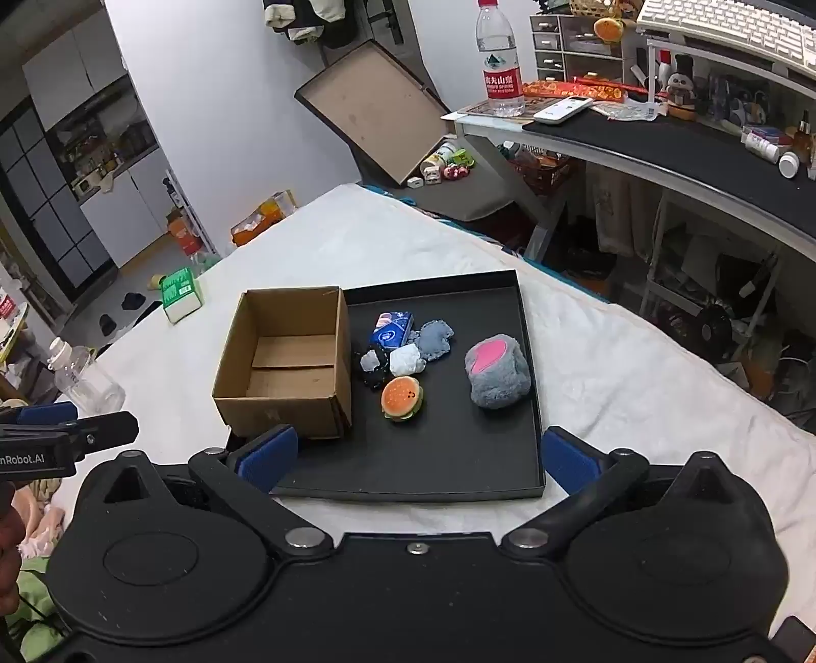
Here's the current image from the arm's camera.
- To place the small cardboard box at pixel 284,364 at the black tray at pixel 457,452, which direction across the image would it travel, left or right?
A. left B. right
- B
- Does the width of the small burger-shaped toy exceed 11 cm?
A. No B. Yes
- A
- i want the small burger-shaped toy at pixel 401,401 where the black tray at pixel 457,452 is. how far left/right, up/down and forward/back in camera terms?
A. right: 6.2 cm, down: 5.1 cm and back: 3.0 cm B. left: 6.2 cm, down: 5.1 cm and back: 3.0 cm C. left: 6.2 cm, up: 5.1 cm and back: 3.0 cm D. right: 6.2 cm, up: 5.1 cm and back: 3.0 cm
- A
